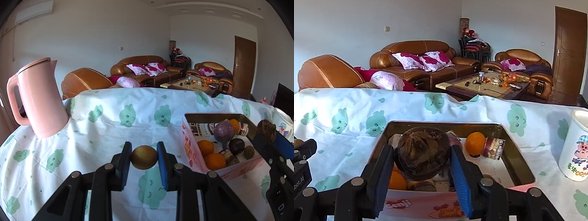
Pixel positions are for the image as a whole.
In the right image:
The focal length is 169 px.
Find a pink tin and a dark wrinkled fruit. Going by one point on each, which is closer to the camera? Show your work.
Pink tin: at (523, 165), depth ~ 18.2 cm
Dark wrinkled fruit: at (423, 155), depth ~ 10.7 cm
Depths: 10.7 < 18.2
Answer: dark wrinkled fruit
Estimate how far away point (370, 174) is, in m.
0.082
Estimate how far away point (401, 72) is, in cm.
222.1
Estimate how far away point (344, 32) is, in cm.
219.3
